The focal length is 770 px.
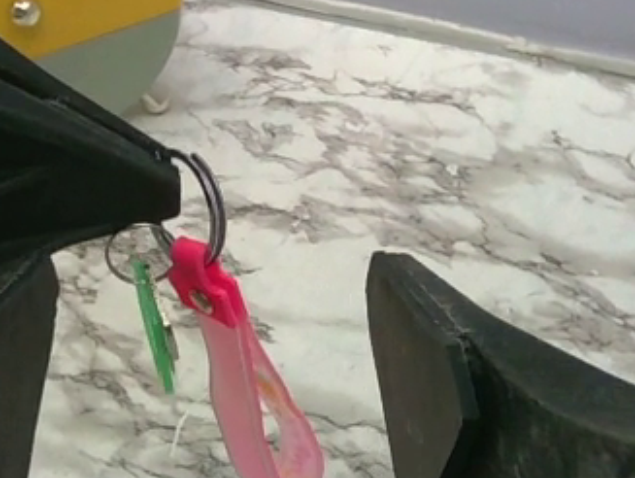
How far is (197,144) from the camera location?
588 mm

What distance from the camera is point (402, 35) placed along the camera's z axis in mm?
670

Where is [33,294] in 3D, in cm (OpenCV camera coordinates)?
(-4.9, 1.0, 12.8)

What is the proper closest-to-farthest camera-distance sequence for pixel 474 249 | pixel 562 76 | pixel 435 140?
pixel 474 249, pixel 435 140, pixel 562 76

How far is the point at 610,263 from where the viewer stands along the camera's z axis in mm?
482

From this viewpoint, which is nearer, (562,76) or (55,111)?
(55,111)

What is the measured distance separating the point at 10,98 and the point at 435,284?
9.0cm

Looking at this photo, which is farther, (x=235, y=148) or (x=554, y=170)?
(x=235, y=148)

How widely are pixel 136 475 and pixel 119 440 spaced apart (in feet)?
0.080

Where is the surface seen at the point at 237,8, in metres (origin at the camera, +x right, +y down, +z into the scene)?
(-0.077, -0.224, 0.725)

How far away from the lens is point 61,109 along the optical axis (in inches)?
6.31

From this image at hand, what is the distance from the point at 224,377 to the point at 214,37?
0.540 metres

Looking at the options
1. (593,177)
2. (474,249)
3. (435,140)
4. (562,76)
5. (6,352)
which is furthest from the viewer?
(562,76)

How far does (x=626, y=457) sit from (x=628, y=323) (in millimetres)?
425

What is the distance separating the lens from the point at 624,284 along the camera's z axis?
18.55 inches

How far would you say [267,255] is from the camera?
1.659 ft

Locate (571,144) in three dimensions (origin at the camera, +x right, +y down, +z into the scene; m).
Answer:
(0.180, -0.068, 0.557)

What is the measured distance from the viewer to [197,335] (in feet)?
1.531

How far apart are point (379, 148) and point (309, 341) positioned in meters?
0.176

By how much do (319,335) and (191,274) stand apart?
0.281 m

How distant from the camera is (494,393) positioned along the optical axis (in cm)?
8.7

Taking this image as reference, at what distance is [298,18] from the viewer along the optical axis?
2.312 feet

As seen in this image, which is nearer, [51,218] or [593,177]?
[51,218]
